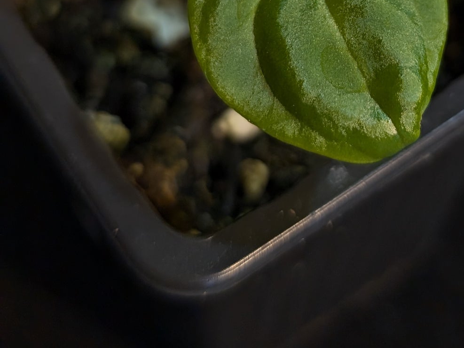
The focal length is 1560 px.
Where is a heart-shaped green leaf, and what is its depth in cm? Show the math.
Location: (326, 28)
Edges: (189, 9), (443, 45)
Span in the image = √((443 - 189)² + (45 - 9)²) = 257 px
True span ≈ 3.0 cm
Distance = focal length × true span / span in the image = 1560 × 3.0 / 257 = 18.2 cm
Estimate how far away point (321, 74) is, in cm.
18.0
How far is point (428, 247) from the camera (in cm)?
25.2
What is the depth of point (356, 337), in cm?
23.9
